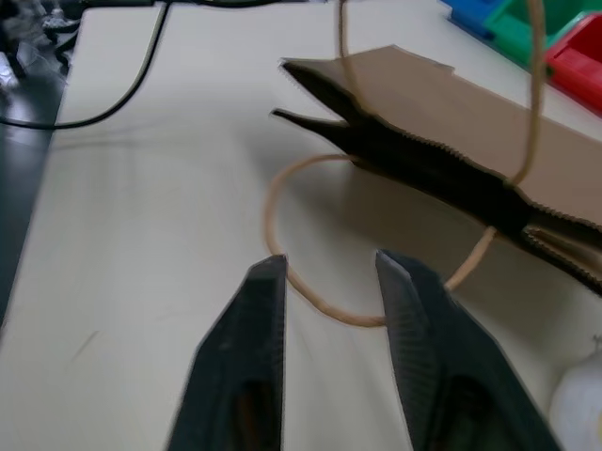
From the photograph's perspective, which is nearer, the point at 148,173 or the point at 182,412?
the point at 182,412

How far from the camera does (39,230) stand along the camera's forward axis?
0.232m

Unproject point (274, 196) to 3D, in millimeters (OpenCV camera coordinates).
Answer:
(-15, -20, 264)

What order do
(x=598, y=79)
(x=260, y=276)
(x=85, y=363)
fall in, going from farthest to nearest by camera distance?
1. (x=598, y=79)
2. (x=85, y=363)
3. (x=260, y=276)

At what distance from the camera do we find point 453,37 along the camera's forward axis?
1.758 feet

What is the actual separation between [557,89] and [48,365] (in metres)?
0.556

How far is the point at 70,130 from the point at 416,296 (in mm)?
320

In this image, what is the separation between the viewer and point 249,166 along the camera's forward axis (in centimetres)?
28.5

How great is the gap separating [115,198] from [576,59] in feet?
1.676

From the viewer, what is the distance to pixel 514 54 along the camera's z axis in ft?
1.599

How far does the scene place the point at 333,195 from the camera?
26.4cm

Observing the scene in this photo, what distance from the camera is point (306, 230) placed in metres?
0.245

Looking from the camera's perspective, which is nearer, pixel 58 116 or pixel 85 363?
pixel 85 363

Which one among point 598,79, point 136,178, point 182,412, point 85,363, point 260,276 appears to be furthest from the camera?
point 598,79

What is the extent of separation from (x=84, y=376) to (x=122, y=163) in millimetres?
162

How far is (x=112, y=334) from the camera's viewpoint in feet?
0.615

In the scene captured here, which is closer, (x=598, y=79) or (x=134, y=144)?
(x=134, y=144)

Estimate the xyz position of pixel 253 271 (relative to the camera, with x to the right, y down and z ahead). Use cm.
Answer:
(-1.0, 1.0, 8.5)

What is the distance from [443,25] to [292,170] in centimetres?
44.9

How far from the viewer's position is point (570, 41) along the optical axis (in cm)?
43.7

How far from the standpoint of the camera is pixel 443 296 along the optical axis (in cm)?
7.0

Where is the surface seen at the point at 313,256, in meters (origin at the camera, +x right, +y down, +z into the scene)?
(0.011, 0.020, 0.231)

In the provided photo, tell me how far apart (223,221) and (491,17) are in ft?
1.643
